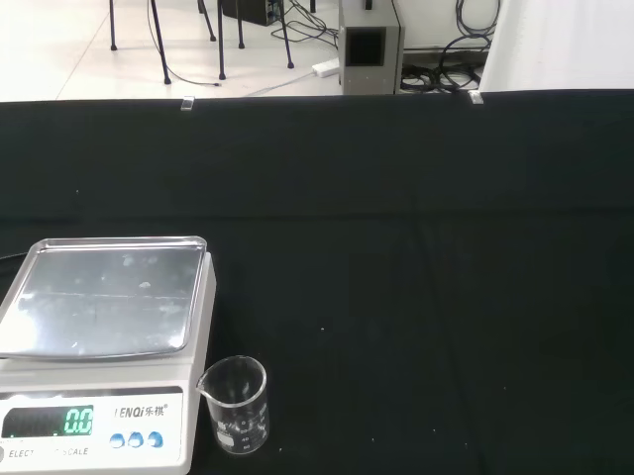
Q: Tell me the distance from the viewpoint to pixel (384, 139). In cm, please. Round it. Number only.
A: 95
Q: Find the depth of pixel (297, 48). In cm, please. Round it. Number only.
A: 275
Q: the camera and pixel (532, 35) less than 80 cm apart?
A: No.
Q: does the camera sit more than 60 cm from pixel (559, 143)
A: Yes.
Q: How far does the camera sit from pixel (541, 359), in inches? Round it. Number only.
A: 24
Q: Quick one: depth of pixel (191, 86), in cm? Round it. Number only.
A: 248
